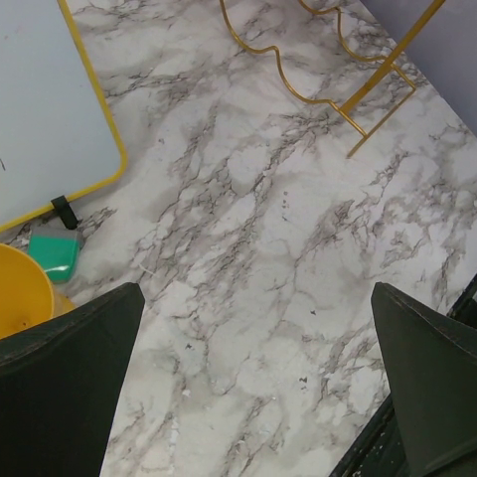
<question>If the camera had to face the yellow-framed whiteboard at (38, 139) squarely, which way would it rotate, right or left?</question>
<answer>left</answer>
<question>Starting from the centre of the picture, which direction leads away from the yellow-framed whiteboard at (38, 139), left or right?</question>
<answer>right</answer>
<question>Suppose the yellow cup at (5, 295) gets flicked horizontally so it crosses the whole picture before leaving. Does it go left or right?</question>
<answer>right</answer>
